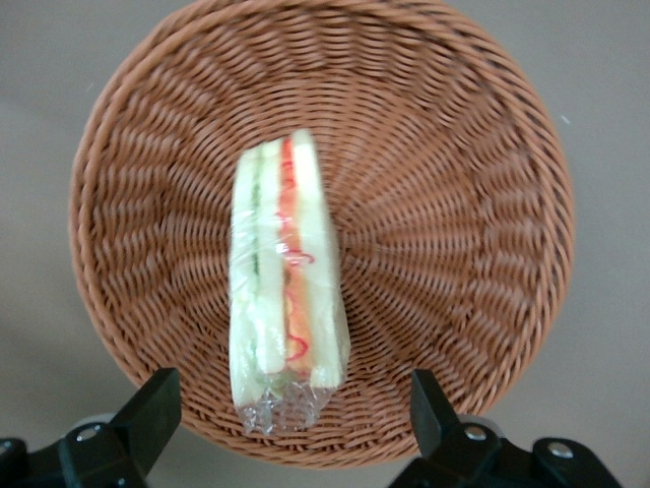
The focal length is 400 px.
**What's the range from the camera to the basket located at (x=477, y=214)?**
260mm

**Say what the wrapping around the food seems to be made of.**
It seems to be made of clear plastic film.

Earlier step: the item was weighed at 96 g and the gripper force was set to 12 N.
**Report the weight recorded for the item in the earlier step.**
96 g

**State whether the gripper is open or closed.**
It is open.

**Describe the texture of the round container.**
Woven, with a ribbed wicker texture

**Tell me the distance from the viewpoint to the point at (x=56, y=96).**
267mm

